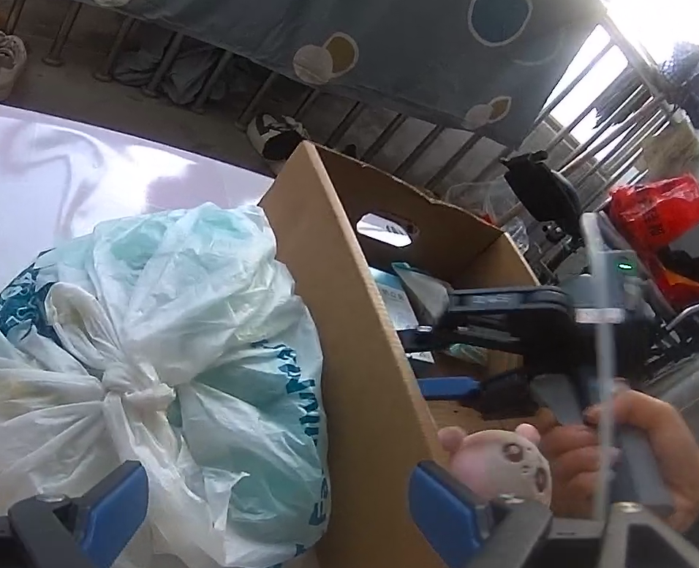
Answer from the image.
- range to the surface at column 268, row 170: 1.46 metres
- point-to-point distance the surface at column 458, row 299–the surface at column 326, row 536: 0.18 metres
- which farther the surface at column 186, row 564 vs the surface at column 137, row 87: The surface at column 137, row 87
- Euclidean the surface at column 268, row 170–the surface at column 137, row 87: 0.43 metres
- the surface at column 458, row 299/the surface at column 177, row 68 closer to camera: The surface at column 458, row 299
- the surface at column 326, row 536 depth estimate: 0.33 metres
- d(the surface at column 272, row 115, the surface at column 177, row 68): 0.31 metres
- depth to the surface at column 272, row 115: 1.53 metres
